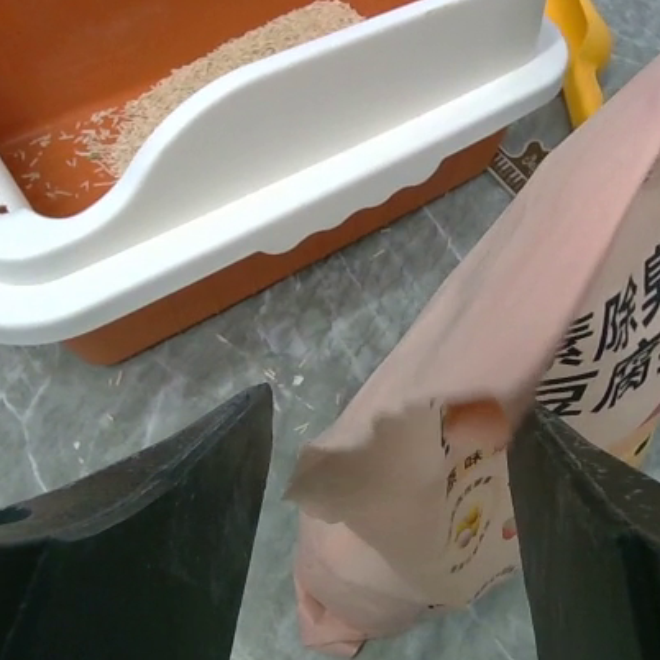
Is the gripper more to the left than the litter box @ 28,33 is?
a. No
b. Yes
a
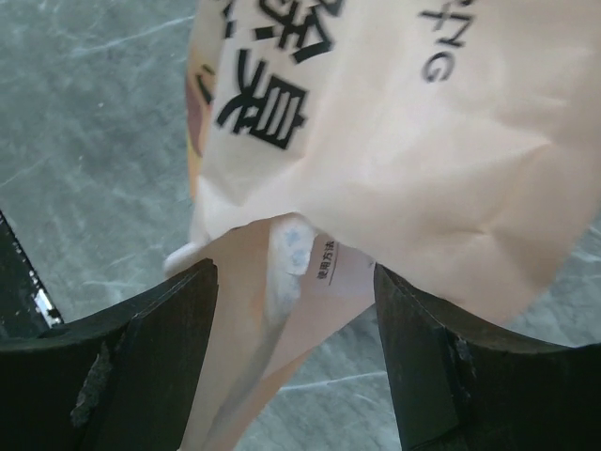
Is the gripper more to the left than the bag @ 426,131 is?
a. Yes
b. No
a
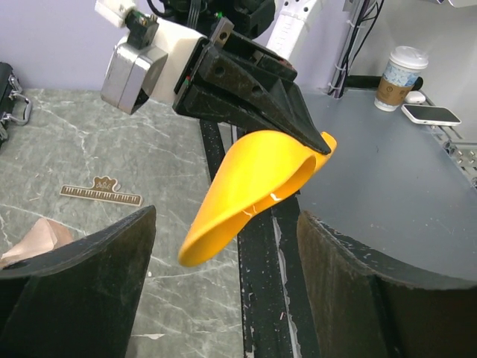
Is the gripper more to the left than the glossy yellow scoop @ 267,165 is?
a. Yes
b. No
a
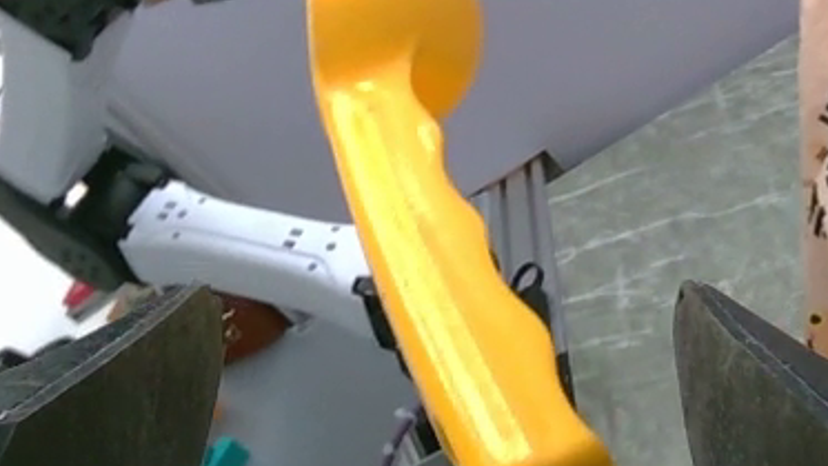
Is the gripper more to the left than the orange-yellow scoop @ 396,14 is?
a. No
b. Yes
a
